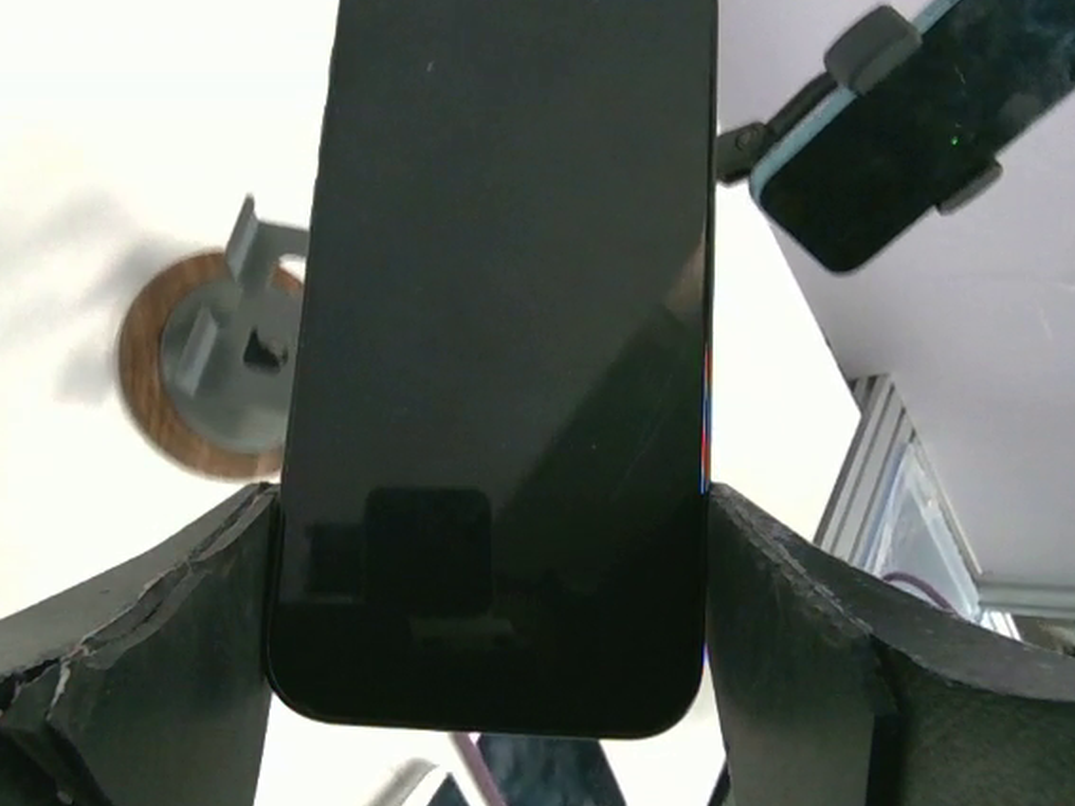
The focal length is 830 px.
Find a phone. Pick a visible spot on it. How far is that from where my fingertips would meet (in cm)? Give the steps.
Where the fingertips would meet: pixel (496, 503), depth ≈ 14.9 cm
Phone: pixel (495, 319), depth ≈ 14.3 cm
Forward = object depth - fingertip depth = 14.3 - 14.9 = -0.6 cm
Right of the fingertips ≈ 0.0 cm
Down from the fingertips ≈ -3.3 cm
Distance = sqrt(forward^2 + right^2 + down^2) = sqrt((-0.6)^2 + 0.0^2 + (-3.3)^2) = 3.4 cm
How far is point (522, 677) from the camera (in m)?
0.13
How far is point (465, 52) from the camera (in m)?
0.15
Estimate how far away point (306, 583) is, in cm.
13.3
